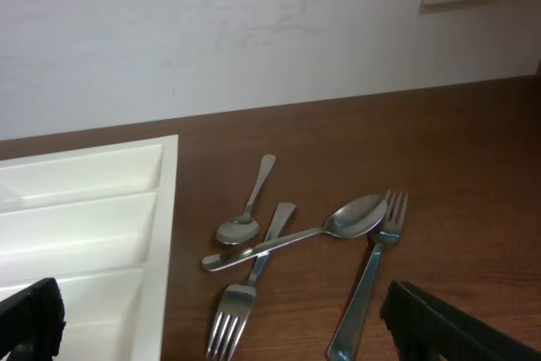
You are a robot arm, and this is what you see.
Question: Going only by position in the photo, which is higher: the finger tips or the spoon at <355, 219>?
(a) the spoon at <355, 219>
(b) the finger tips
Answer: a

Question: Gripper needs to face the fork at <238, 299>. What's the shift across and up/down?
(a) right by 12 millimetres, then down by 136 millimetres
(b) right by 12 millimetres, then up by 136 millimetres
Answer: a

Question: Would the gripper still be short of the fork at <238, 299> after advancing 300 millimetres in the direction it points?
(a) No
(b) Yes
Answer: a

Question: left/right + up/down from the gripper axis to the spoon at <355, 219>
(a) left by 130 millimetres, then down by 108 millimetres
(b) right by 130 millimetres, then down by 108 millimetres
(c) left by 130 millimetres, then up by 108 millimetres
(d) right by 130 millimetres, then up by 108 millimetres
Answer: b

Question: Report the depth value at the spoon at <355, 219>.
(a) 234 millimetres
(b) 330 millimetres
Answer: b

